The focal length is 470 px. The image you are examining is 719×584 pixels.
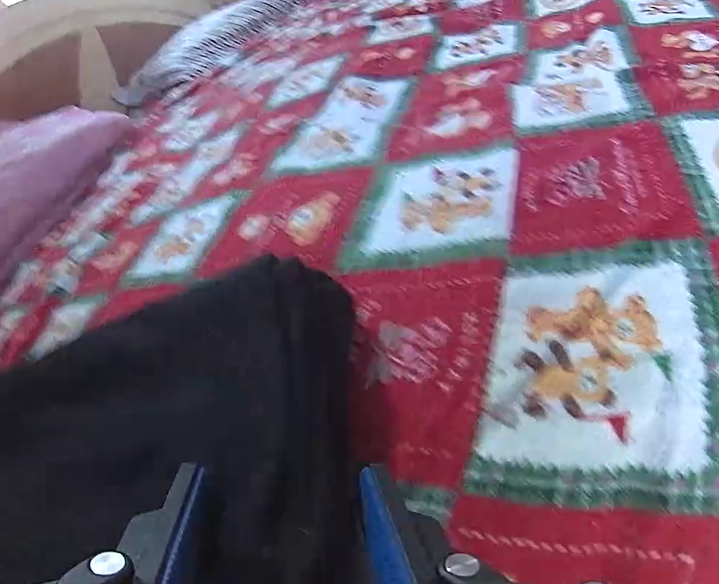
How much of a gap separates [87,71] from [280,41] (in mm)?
692

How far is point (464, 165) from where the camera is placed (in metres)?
0.23

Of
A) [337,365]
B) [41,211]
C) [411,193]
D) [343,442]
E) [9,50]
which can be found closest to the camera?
[343,442]

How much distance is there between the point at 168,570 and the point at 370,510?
4.8 cm

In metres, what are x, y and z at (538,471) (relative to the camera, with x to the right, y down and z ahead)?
(0.051, 0.046, 0.113)

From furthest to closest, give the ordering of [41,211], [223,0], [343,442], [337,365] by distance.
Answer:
[223,0] → [41,211] → [337,365] → [343,442]

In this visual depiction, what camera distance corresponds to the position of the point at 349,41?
0.50m

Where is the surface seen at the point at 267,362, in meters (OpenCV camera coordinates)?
(-0.027, 0.021, 0.135)

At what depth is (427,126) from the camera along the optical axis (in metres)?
0.29

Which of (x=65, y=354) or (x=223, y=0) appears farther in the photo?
(x=223, y=0)

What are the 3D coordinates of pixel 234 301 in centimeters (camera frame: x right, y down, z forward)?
(-4.2, 0.3, 15.2)

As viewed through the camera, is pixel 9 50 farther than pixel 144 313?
Yes

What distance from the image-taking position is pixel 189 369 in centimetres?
14.7

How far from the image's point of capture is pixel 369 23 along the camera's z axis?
0.53m

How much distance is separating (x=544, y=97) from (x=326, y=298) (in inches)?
7.89

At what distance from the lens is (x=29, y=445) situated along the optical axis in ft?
0.53

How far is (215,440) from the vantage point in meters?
0.13

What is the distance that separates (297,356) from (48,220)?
0.71m

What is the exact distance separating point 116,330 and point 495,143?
8.27 inches

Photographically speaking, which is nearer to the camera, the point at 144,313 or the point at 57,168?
the point at 144,313

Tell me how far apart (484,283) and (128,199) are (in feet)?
1.48

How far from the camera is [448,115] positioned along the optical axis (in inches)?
11.29

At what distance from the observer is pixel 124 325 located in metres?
0.17
